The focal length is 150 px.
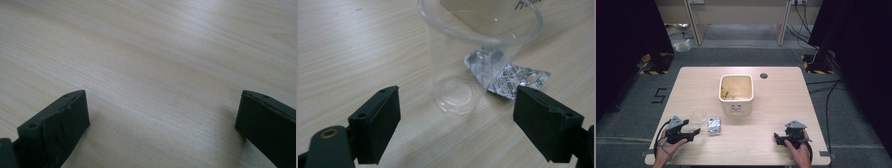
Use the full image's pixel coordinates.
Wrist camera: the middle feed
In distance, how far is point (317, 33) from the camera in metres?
0.201

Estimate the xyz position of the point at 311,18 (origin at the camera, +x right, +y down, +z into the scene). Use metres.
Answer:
(-0.195, -0.095, 0.219)

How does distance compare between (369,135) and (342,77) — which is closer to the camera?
(369,135)

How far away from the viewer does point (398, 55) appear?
0.189 m

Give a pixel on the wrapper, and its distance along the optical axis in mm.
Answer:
(514, 75), 171 mm

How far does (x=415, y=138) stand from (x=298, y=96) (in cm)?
12.2

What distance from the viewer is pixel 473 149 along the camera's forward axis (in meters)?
0.132

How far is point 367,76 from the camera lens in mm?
167

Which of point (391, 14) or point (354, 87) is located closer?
point (354, 87)

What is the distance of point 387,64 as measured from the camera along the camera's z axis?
17.9 cm

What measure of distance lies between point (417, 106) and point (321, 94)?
9.6 cm

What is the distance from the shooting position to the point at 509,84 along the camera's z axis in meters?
0.160

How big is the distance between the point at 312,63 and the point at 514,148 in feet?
0.755

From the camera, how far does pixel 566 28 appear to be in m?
0.268

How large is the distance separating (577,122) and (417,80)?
0.457 feet

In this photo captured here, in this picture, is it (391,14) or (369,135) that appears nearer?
(369,135)

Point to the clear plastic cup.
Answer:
[474, 52]

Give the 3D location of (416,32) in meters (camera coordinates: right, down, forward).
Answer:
(-0.043, -0.075, 0.221)

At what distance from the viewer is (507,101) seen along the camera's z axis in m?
0.163
